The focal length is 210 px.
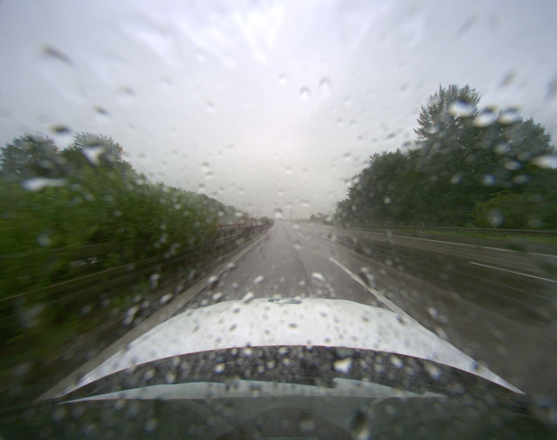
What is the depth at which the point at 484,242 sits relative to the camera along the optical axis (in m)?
12.9

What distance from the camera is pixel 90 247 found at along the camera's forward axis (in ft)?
11.8

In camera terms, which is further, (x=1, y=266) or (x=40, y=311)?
(x=40, y=311)

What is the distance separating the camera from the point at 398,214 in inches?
1141

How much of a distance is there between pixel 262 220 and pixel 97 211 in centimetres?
3376

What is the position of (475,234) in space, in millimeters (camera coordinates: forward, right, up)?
(15354, 14260, -1140)

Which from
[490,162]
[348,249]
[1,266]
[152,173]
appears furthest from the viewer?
[490,162]

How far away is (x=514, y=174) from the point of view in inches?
944

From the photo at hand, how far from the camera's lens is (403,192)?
2851 cm

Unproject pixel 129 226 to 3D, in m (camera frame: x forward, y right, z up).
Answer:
(4.00, -2.94, -0.16)

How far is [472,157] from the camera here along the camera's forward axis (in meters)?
24.2

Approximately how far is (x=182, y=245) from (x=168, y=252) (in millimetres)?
504

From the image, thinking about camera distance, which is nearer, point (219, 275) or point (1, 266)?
point (1, 266)

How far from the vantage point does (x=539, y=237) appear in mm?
12235

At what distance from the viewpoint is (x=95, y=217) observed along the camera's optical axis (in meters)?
3.44

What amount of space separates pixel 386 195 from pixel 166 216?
44119 mm

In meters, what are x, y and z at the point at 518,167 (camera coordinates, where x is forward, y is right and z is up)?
(25.29, 28.65, 6.12)

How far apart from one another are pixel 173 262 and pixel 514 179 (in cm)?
3423

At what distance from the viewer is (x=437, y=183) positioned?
2578 centimetres

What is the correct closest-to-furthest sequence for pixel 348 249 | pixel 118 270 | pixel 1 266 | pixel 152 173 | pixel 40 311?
pixel 1 266
pixel 40 311
pixel 118 270
pixel 152 173
pixel 348 249

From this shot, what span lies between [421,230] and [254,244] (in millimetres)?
19019

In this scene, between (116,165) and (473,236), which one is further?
(473,236)

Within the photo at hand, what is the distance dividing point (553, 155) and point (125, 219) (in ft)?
131
